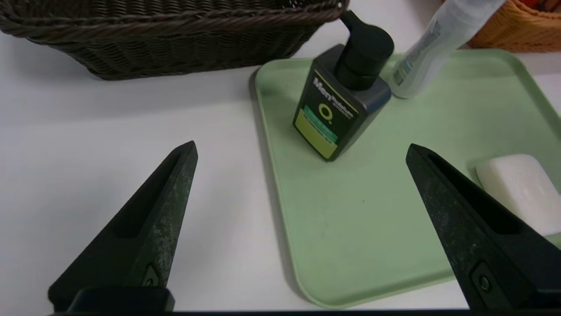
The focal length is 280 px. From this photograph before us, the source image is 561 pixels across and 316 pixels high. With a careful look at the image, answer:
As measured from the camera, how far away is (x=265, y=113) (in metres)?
0.315

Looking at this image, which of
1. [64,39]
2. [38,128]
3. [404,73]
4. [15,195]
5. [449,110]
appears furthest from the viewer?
[449,110]

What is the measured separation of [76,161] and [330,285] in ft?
0.859

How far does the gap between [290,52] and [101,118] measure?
0.219 m

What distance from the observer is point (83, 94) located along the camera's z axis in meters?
0.297

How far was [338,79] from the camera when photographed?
0.703 feet

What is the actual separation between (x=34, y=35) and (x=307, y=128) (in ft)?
0.756

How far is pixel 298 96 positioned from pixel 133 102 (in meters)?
0.181

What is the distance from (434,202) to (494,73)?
40.8cm

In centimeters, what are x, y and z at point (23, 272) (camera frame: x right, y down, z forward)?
(-20.4, 9.0, 22.3)

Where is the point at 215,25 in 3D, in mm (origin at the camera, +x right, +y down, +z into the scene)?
(-53, -111, 232)

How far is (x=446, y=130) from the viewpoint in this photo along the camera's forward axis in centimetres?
34.1

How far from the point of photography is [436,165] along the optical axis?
10.6 centimetres

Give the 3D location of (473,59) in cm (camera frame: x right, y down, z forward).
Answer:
(27.7, -14.5, 40.2)

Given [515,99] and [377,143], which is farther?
[515,99]

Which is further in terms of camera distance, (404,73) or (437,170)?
(404,73)

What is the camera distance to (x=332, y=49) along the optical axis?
227 mm

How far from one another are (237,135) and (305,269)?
149 mm

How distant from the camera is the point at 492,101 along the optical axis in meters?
0.373

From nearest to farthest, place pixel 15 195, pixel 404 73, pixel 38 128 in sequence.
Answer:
pixel 15 195 < pixel 38 128 < pixel 404 73

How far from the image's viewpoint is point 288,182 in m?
0.285

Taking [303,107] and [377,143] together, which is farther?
[377,143]

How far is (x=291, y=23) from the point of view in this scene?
0.250 metres
